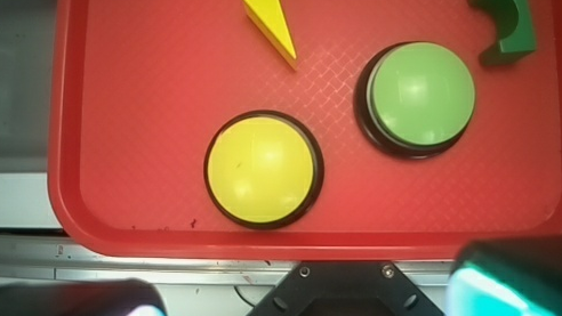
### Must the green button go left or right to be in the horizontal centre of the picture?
left

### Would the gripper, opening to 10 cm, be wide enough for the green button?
Yes

